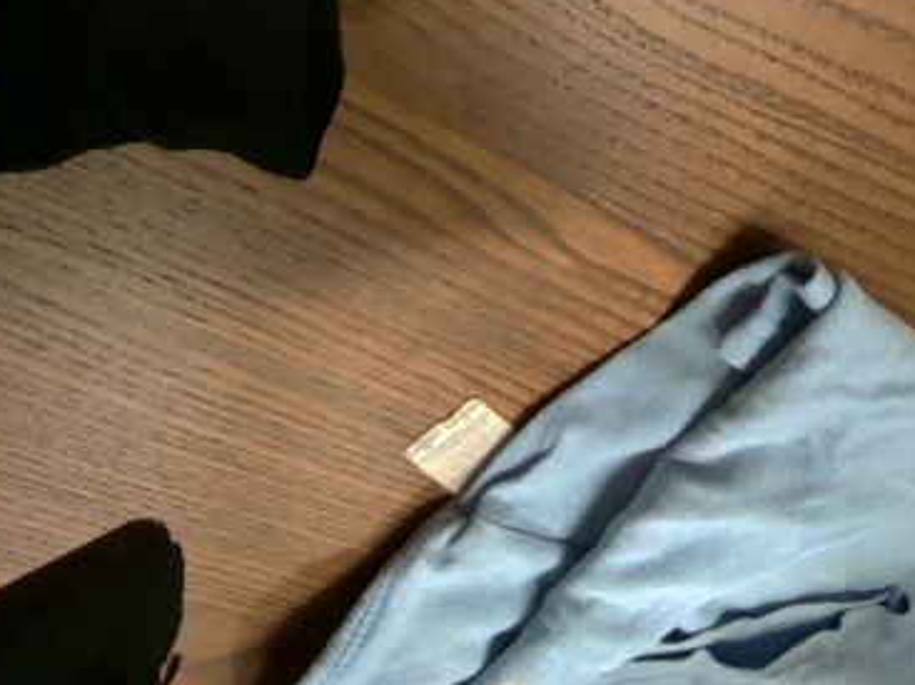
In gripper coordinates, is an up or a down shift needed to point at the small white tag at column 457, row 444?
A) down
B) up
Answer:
A
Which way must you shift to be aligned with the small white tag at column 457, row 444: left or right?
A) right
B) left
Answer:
B
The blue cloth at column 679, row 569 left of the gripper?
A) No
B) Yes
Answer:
A
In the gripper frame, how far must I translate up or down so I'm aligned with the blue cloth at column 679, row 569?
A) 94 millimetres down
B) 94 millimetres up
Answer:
A
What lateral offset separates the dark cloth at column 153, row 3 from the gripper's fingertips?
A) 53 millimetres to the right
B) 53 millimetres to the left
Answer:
B
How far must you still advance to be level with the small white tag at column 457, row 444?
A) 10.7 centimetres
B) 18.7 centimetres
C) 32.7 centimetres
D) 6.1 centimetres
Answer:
A
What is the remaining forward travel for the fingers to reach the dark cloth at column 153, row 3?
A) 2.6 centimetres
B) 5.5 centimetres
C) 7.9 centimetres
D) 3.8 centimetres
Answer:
D
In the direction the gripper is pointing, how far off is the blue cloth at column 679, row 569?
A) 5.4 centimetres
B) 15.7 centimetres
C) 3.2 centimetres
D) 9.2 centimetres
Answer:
D
